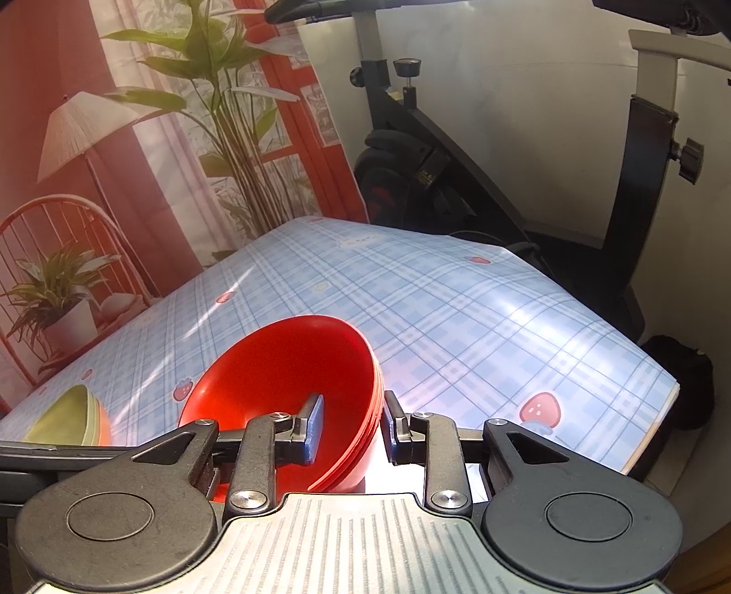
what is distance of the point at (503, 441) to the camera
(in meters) The camera is 0.077 m from the point at (503, 441).
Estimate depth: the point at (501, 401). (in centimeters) About 18.3 cm from the camera.
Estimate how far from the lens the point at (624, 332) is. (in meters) Its depth is about 0.436 m.
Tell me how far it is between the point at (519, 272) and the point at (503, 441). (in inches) Just about 10.6 in.
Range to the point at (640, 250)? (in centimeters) Its depth is about 33.4 cm.
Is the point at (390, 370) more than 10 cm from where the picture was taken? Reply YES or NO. YES
